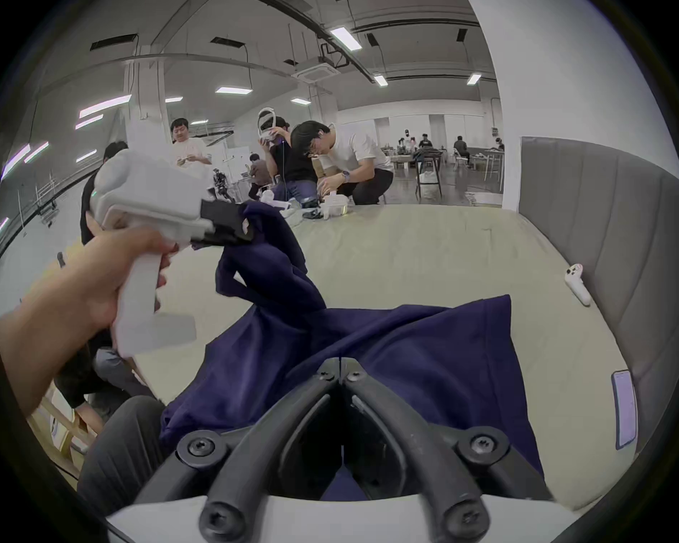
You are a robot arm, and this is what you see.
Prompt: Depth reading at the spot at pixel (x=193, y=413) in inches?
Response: 8.5in

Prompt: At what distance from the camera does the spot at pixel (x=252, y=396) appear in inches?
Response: 9.9in

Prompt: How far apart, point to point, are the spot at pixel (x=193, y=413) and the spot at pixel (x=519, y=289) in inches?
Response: 27.0in

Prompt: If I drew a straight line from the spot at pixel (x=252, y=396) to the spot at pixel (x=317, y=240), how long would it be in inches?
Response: 22.9in

